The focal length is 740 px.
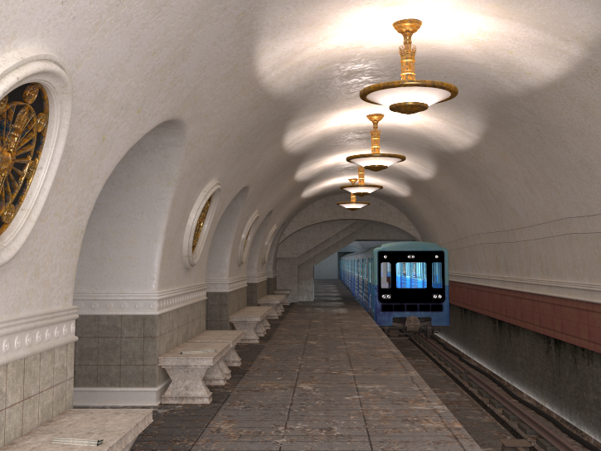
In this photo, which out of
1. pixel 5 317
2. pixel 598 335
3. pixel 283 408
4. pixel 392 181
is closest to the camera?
pixel 5 317

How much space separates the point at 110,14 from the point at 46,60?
62 centimetres

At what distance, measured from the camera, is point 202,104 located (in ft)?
22.9

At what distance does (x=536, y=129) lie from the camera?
9.68 m

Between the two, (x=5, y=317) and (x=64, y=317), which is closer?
(x=5, y=317)

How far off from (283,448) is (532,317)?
830cm

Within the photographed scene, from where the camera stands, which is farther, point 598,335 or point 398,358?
point 398,358

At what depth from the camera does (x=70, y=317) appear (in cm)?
530

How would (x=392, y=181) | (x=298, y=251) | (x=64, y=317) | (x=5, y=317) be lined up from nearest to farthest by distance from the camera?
(x=5, y=317) < (x=64, y=317) < (x=392, y=181) < (x=298, y=251)

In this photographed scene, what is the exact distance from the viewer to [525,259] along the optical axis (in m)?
13.6

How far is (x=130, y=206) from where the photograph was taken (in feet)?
26.4

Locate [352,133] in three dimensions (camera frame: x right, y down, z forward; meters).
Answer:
(1.00, -1.76, 14.03)

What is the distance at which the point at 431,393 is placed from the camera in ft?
28.7

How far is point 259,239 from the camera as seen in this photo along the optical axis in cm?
2000

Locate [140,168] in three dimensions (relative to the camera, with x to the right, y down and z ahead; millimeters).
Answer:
(-1683, -599, 7726)

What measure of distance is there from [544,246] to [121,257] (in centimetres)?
731

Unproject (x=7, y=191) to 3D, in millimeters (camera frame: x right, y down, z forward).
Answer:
(-1595, -189, 4015)

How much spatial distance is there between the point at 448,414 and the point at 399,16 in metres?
4.06

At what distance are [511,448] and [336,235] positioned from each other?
61.8 feet

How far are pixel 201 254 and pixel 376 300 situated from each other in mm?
11115

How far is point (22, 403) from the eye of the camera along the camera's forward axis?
4.54 metres

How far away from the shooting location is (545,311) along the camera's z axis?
12.6 metres

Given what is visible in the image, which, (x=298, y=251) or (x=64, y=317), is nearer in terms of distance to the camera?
(x=64, y=317)
